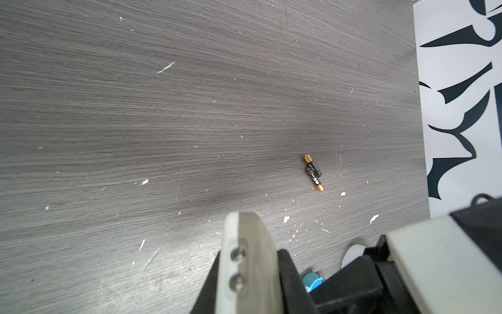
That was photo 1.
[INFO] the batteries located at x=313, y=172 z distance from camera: 308mm
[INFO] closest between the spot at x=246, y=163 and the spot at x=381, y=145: the spot at x=246, y=163
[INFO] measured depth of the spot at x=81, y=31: 176mm
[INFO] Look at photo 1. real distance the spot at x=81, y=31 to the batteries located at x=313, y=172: 313mm
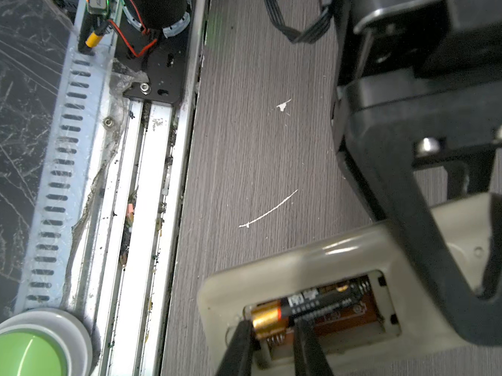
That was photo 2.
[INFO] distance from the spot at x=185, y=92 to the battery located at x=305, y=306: 262mm
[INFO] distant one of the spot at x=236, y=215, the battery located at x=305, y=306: the spot at x=236, y=215
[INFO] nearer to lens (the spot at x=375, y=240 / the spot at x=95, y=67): the spot at x=375, y=240
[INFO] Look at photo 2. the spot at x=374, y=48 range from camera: 67mm
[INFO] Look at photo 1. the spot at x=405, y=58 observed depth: 514mm
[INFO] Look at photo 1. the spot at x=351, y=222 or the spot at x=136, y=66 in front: the spot at x=136, y=66
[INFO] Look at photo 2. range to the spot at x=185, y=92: 294mm
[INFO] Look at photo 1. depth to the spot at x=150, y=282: 199mm
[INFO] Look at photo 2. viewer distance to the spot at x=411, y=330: 85mm
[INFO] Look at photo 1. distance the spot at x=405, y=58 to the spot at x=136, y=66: 635mm
